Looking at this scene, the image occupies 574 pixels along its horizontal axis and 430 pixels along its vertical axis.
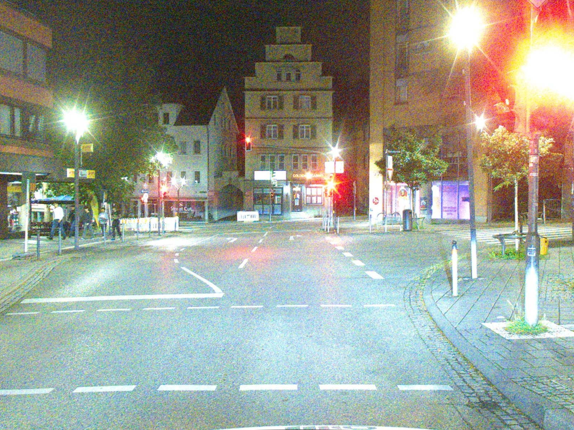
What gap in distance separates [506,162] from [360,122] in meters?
53.7

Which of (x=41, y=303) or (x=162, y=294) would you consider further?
(x=162, y=294)

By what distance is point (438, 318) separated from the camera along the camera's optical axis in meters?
8.05

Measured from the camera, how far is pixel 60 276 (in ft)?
47.3

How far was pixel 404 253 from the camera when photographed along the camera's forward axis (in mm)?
18701

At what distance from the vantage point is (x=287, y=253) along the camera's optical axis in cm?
2020

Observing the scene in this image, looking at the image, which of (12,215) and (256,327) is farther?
(12,215)

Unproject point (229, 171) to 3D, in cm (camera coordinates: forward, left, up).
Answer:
(6331, 625, 458)

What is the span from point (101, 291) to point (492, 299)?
7236 millimetres

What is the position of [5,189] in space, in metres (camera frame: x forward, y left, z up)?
(26.87, 12.92, 1.13)

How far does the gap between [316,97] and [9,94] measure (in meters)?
38.9

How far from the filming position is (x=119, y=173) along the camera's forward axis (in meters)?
33.4

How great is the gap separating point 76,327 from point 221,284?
455 centimetres

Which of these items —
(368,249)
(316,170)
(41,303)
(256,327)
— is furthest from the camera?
(316,170)

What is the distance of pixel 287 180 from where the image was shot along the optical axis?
6235 cm

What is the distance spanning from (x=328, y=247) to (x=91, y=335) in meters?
16.3

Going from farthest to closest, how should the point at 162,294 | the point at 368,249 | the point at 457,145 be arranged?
1. the point at 457,145
2. the point at 368,249
3. the point at 162,294

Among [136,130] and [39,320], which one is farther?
[136,130]

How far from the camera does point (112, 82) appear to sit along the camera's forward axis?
1292 inches

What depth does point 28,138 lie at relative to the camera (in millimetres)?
28765

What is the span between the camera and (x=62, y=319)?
28.0 feet

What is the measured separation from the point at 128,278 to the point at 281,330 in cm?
691

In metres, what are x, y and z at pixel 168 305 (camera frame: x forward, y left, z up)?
(9.39, 1.92, -1.40)
